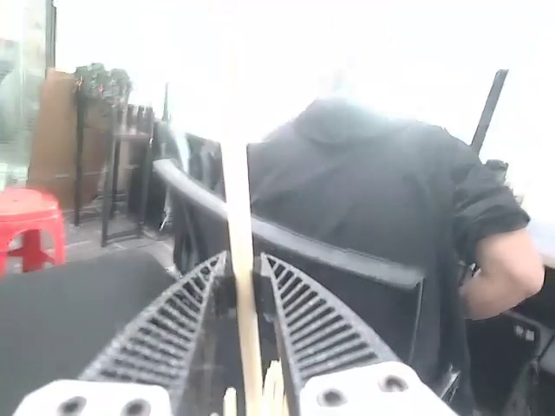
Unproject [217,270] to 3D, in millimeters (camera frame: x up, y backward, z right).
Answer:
(-21, -120, -17)

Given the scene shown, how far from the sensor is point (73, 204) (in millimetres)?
2234

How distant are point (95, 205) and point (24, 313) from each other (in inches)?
79.60

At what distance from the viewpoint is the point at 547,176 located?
1474 mm

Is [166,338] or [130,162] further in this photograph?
[130,162]

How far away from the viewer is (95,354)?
45.1cm

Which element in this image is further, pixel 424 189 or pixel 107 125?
pixel 107 125

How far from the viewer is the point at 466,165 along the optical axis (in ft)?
1.666

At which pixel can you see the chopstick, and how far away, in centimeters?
(240, 287), 12.9 centimeters

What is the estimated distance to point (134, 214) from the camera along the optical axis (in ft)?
7.978

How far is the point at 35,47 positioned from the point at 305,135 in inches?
82.18

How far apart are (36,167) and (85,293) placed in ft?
5.963

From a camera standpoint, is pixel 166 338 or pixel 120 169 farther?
pixel 120 169

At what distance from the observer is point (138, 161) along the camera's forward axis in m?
2.381

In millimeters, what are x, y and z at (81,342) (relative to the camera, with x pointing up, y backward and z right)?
(-167, -470, -227)

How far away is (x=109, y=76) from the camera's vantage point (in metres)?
2.097

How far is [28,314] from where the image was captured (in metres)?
0.495

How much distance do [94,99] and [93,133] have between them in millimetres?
195
